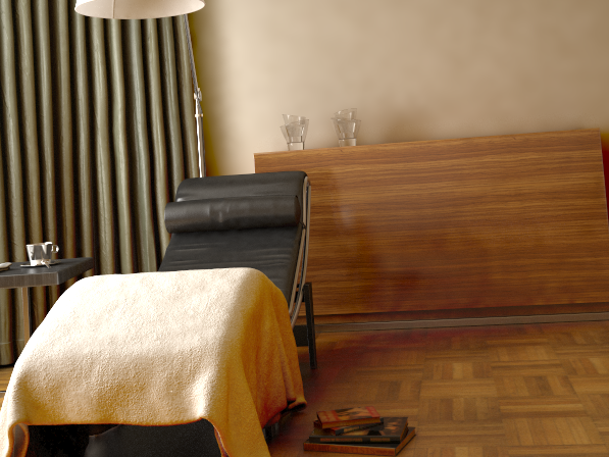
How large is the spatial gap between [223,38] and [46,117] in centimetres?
113

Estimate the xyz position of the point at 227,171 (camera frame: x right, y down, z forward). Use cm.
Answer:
(-42, -31, 497)

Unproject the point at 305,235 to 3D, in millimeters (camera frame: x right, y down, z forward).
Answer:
(5, 26, 3926)

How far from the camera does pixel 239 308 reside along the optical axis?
2.61 metres

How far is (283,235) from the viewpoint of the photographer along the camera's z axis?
148 inches

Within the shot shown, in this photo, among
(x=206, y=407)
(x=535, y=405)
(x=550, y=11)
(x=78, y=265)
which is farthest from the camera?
(x=550, y=11)

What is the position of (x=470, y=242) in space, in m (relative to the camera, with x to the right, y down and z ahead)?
(0.80, 0.06, 4.36)

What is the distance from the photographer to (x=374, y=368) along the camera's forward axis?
12.0 feet

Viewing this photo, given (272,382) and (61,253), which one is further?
(61,253)

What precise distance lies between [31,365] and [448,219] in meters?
2.38

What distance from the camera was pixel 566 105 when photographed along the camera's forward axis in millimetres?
4659

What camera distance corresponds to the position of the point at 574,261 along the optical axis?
4293mm

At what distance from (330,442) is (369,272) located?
71.5 inches

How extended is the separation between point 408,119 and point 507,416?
222 centimetres

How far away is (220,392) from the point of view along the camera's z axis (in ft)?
7.82

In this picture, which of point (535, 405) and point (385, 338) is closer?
point (535, 405)

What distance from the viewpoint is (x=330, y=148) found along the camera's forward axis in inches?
174

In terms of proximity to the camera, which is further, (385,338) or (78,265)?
(385,338)

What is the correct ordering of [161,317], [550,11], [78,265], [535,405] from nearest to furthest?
1. [161,317]
2. [535,405]
3. [78,265]
4. [550,11]

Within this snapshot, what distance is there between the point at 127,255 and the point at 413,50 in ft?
6.04

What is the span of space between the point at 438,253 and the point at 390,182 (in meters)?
0.41

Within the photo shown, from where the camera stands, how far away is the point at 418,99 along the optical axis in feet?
15.7

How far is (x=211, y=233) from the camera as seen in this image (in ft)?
12.6
